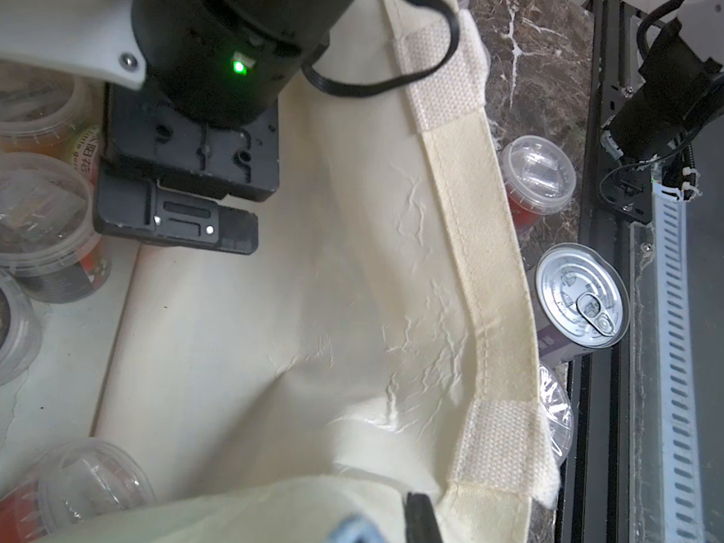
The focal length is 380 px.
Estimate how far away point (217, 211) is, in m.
0.180
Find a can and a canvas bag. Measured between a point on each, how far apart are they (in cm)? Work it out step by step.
Can: at (578, 290), depth ≈ 27.3 cm
Canvas bag: at (288, 383), depth ≈ 25.1 cm
Difference across the image ≈ 20.8 cm
Depth difference = 27.3 − 25.1 = 2.2 cm
Straight-line distance = √(difference across the image² + depth difference²) = √(20.8² + 2.2²) = 20.9 cm
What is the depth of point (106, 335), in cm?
25.0
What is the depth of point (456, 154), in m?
0.180
